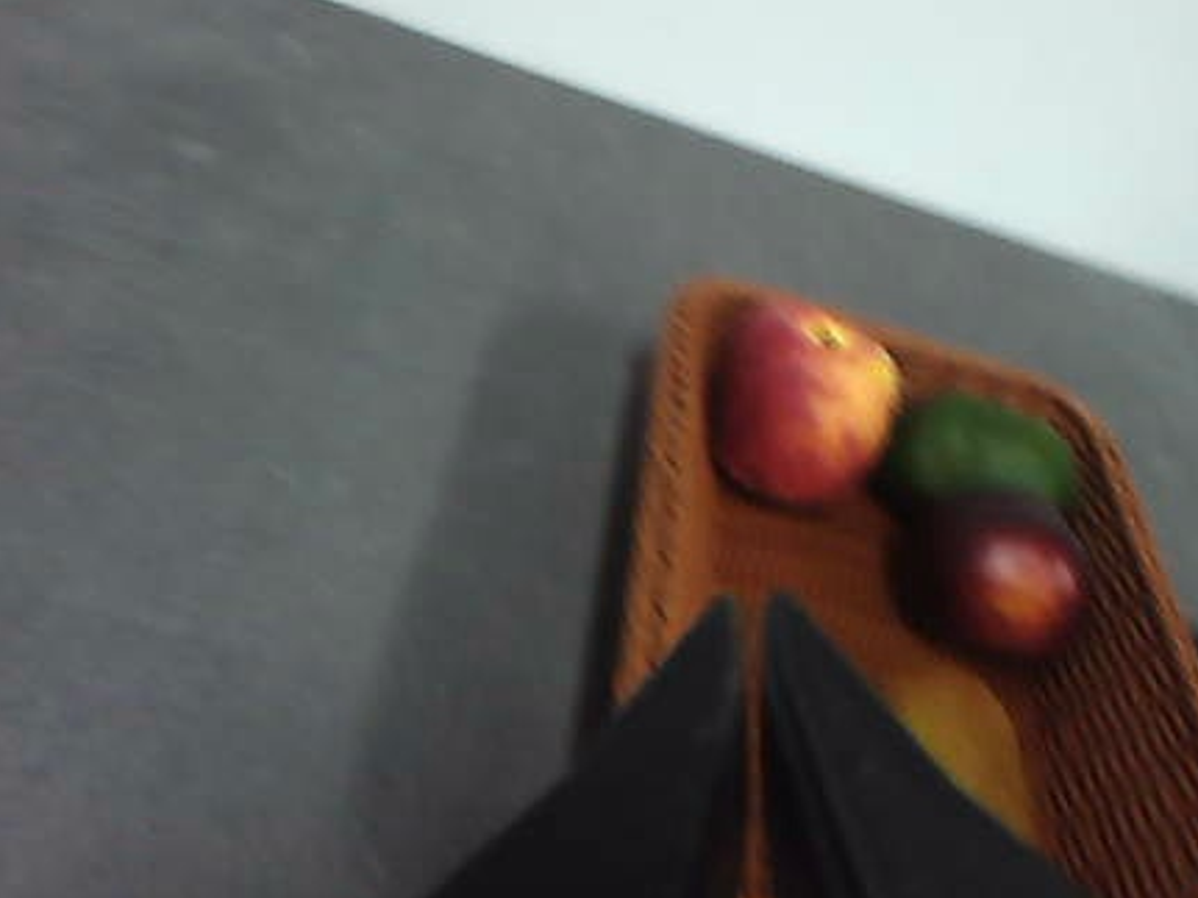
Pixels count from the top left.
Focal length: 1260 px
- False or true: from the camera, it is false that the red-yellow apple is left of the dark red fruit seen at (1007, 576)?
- False
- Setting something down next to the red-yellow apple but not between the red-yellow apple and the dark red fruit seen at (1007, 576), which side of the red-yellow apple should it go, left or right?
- Left
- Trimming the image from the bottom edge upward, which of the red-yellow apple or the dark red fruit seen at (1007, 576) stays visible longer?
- The red-yellow apple
